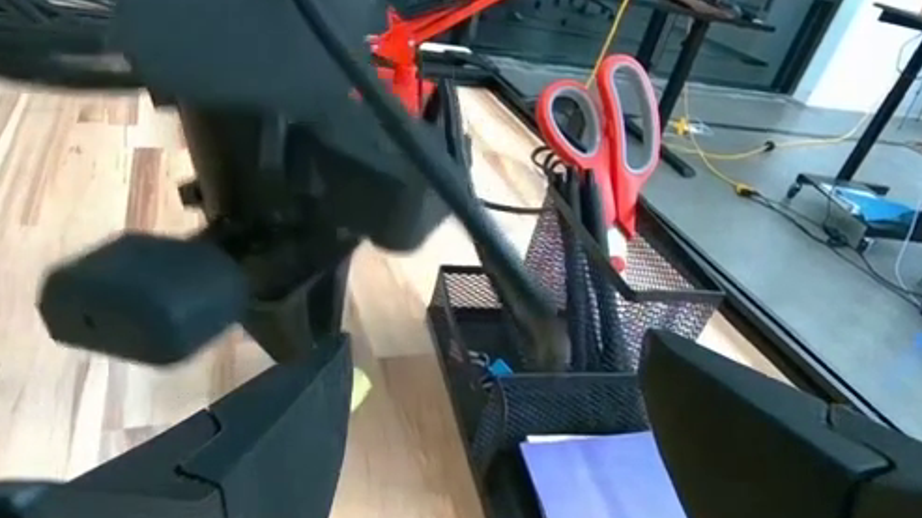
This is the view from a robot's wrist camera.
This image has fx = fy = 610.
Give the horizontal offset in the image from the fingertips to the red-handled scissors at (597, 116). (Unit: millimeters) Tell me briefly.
About 66 mm right.
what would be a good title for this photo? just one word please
workspace
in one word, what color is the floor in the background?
gray
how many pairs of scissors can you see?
just one pair
